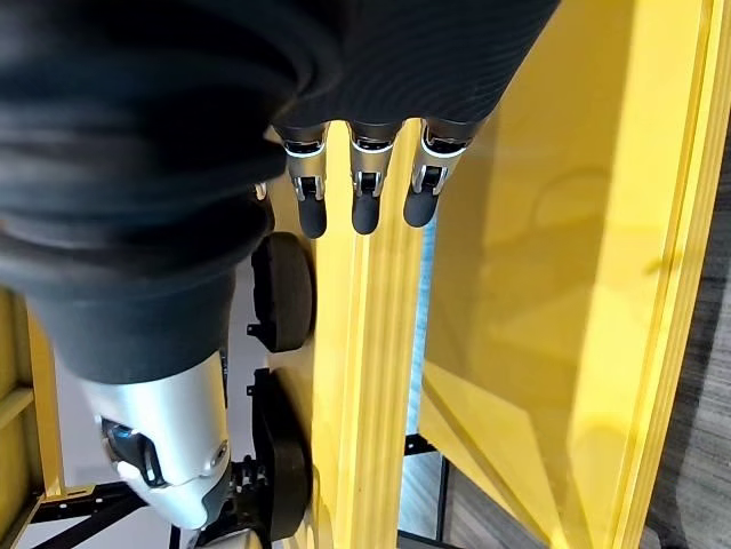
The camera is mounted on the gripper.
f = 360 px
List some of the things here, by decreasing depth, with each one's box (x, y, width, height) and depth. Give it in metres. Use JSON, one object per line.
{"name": "black plastic part", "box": [32, 482, 114, 42], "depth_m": 0.613}
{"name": "yellow metal cabinet", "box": [420, 0, 311, 549], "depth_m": 0.446}
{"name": "black plastic part", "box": [352, 192, 28, 44], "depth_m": 0.160}
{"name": "black plastic part", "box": [298, 194, 29, 45], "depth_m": 0.158}
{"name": "black plastic part", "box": [403, 185, 36, 43], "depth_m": 0.151}

